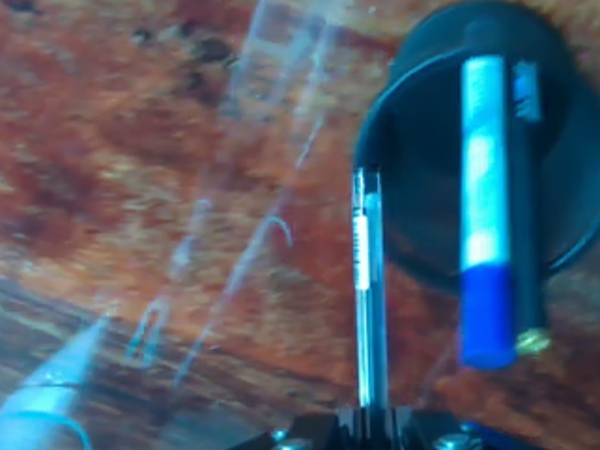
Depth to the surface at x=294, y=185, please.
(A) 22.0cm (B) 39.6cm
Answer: B
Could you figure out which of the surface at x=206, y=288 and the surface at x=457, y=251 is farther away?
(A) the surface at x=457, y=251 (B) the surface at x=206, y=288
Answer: B
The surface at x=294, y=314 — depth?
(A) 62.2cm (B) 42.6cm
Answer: B
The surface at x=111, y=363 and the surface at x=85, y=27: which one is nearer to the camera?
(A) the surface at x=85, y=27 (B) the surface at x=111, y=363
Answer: A
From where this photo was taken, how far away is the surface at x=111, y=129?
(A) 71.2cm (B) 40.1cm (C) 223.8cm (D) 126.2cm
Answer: B
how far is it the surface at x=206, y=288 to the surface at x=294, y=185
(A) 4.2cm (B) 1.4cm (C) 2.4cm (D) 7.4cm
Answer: D
